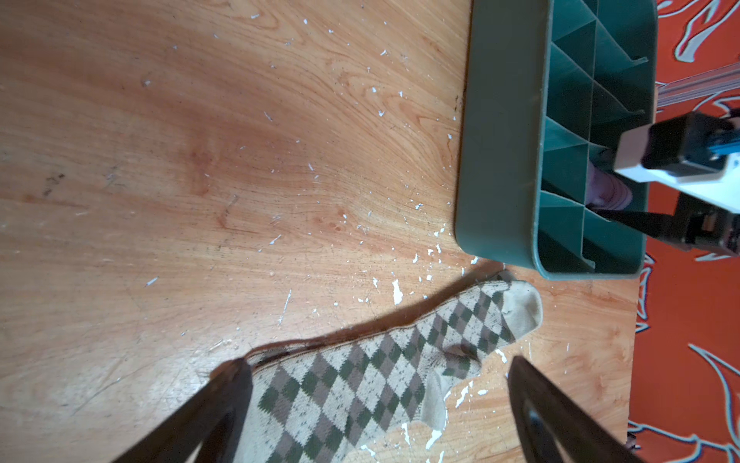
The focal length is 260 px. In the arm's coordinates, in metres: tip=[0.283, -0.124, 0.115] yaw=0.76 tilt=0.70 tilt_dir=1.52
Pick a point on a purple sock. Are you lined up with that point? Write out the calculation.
Purple sock: pixel (607, 191)
Spot straight below the gripper: (295, 301)
Offset right in the image: about 0.319 m
Offset up in the image: about 0.082 m
Image right, in the arm's axes = (cos(yaw), sin(yaw)) = (cos(0.76), sin(0.76)) = (0.725, 0.689)
Image up, in the arm's axes = (-sin(yaw), cos(yaw)) = (-0.689, 0.725)
Move = offset right * image right + offset up * image up = 0.319 * (0.725, 0.689) + 0.082 * (-0.689, 0.725) = (0.175, 0.279) m
New position = tip + move = (0.283, -0.124) + (0.175, 0.279) = (0.458, 0.155) m
Distance to move = sqrt(0.175^2 + 0.279^2) = 0.329 m
Lined up (within 0.02 m)? 0.329 >= 0.02, so no
